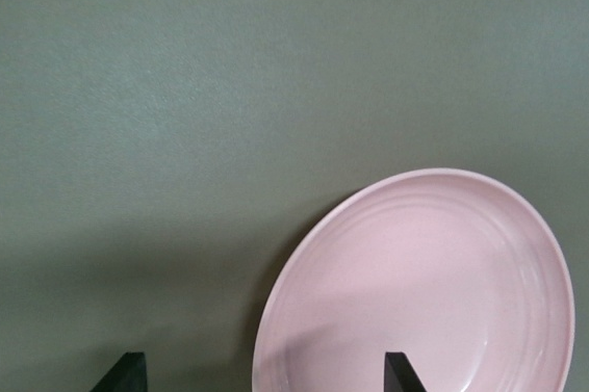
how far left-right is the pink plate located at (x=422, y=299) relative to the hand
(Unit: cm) 8.7 cm right
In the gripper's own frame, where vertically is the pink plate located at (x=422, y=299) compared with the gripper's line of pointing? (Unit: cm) 0.4 cm up
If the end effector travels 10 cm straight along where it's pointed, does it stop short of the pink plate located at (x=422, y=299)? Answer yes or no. no
